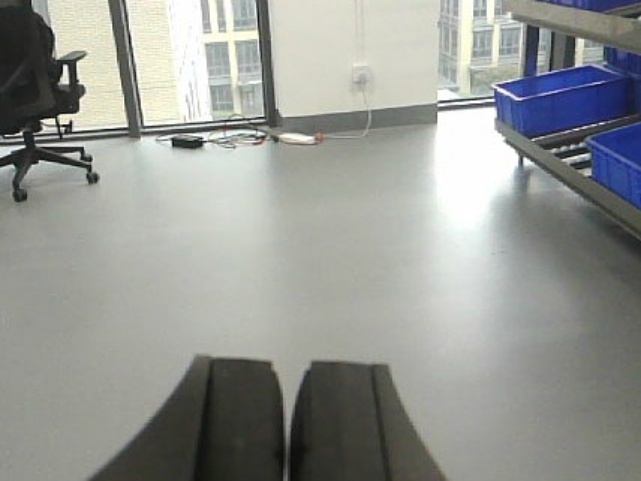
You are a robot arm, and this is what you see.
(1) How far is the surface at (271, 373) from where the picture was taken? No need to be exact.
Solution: That's 0.1 m.
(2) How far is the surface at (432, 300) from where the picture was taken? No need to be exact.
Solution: That's 2.2 m.
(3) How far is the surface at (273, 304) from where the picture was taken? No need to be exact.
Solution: That's 2.2 m.
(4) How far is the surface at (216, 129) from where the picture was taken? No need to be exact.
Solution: That's 4.1 m.
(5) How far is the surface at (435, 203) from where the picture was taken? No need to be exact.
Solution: That's 3.0 m.
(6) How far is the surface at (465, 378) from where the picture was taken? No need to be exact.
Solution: That's 1.8 m.
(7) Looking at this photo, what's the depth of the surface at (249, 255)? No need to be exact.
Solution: Roughly 2.6 m.
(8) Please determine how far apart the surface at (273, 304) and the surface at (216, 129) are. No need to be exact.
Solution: The distance is about 2.1 m.
